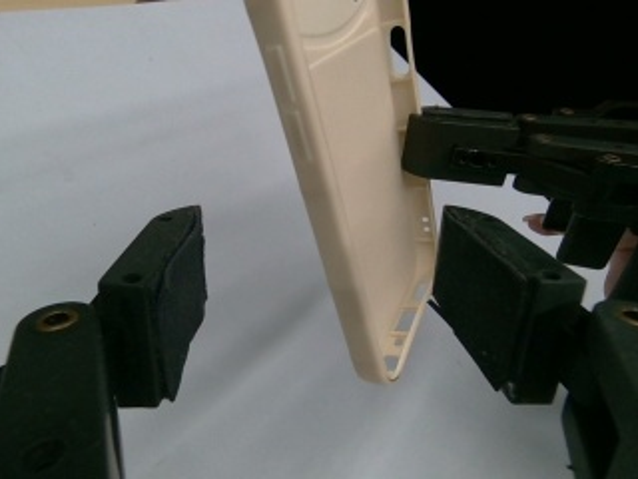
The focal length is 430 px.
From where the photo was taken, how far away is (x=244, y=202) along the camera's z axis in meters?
0.288

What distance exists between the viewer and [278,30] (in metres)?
0.096

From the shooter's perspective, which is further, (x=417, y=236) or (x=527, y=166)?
(x=417, y=236)

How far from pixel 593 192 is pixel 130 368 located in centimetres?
14.4

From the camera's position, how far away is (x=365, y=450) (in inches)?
9.24

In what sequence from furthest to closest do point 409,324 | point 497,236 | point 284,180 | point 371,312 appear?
point 284,180, point 409,324, point 371,312, point 497,236

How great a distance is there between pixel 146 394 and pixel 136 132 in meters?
0.246

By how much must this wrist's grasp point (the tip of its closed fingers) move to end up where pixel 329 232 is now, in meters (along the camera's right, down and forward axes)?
(-0.001, -0.004, 0.007)

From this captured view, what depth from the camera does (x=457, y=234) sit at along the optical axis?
9.9 centimetres

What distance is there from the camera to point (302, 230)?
11.77 inches

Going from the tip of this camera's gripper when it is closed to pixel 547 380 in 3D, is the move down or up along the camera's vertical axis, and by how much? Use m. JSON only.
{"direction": "down", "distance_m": 0.024}

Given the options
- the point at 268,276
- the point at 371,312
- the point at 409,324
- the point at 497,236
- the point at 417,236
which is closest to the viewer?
the point at 497,236

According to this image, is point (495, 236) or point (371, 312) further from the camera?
point (371, 312)

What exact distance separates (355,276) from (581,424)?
2.56 inches

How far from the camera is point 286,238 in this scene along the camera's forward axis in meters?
0.289

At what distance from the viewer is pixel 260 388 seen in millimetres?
226

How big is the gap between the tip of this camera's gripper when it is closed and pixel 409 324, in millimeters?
65

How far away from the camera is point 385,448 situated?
24.1 centimetres

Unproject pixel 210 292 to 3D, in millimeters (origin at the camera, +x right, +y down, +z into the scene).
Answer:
(-62, 30, 242)

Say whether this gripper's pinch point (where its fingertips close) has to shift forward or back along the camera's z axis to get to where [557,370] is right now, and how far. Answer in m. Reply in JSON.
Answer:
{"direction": "back", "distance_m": 0.030}

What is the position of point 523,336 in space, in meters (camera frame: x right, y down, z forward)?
(0.037, 0.018, 0.081)

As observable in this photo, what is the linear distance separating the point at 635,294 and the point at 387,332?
11.5cm

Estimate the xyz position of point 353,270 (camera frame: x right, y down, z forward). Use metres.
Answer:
(0.010, 0.009, 0.124)

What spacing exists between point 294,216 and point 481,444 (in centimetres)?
18.7

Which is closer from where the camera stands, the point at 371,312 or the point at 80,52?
the point at 371,312

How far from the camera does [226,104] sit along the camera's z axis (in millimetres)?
333

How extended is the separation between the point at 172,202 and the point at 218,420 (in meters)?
0.130
